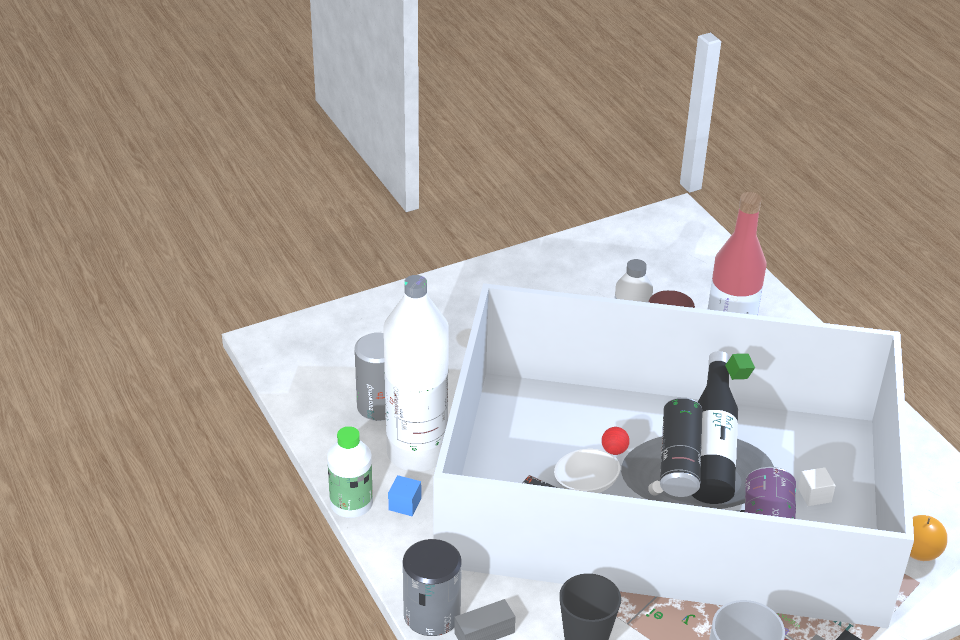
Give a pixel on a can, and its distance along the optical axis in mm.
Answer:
[370, 376], 2254 mm

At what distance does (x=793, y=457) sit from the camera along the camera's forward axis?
2.27 metres

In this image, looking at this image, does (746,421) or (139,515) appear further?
(139,515)

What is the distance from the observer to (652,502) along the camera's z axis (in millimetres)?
1967

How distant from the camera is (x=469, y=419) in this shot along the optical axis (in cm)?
224.1

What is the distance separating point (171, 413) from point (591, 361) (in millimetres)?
1271

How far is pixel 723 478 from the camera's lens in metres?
2.09

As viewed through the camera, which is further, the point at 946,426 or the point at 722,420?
the point at 946,426

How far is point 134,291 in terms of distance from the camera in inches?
142.43

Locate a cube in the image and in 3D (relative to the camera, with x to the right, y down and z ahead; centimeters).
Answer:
(404, 495), at (-10.3, 24.1, 215.2)

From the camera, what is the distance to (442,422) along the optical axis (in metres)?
2.20

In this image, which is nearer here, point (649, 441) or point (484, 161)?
point (649, 441)

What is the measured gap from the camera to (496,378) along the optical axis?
2.39 meters

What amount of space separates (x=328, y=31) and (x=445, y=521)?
2.22m

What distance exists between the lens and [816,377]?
2296 mm

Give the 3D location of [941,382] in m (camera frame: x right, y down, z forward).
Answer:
(1.009, 0.137, 3.433)

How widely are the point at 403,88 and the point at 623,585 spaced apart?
72.72 inches

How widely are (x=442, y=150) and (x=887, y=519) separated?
221.4 cm

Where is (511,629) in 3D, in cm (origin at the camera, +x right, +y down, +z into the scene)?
(4.0, 39.7, 201.2)
